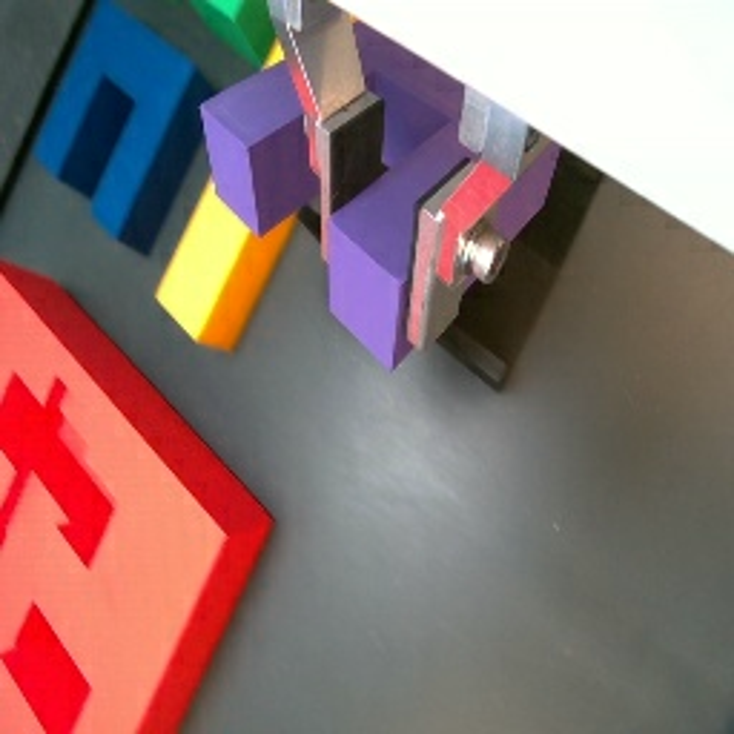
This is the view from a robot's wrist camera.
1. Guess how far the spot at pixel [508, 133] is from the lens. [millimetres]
Approx. 101 mm
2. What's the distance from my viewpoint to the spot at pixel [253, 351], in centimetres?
Approx. 28.8 cm
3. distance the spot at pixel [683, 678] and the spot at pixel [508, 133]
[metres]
Approx. 0.214 m
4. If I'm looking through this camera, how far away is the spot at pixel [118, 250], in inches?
Approx. 13.0 in
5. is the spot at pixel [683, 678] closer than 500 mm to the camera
Yes
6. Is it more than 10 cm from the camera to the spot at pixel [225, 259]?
Yes
